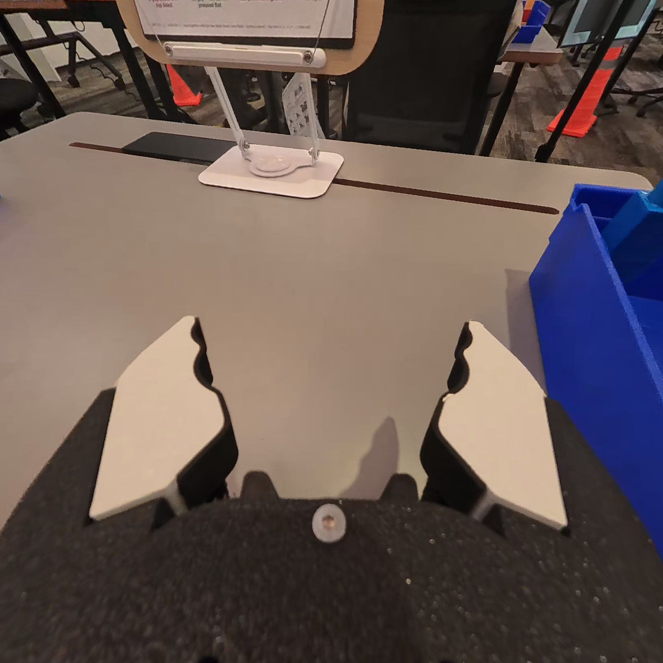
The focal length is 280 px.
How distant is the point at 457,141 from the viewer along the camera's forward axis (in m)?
1.03

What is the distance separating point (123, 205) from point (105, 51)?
6290 millimetres

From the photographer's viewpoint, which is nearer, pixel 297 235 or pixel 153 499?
pixel 153 499

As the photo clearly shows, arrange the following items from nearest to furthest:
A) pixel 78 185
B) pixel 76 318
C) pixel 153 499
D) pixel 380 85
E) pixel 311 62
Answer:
1. pixel 153 499
2. pixel 76 318
3. pixel 311 62
4. pixel 78 185
5. pixel 380 85

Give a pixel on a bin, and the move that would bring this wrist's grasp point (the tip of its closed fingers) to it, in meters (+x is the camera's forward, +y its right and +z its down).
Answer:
(592, 323), offset (0.046, 0.178, 0.004)

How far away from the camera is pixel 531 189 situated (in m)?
0.45

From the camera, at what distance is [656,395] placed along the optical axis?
0.433 ft

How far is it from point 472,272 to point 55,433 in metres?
0.43

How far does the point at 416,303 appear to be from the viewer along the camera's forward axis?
0.30 m

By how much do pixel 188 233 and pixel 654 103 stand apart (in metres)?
4.47

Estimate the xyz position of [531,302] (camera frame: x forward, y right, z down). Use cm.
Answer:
(30.1, 21.6, -3.1)

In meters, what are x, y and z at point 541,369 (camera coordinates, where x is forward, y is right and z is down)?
(0.252, 0.190, 0.035)

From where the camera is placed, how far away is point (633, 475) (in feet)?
0.46

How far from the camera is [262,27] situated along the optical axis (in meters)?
0.33

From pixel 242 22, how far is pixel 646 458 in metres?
0.54

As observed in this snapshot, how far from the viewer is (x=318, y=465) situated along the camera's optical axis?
20.7 cm

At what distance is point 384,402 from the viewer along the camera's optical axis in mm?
236
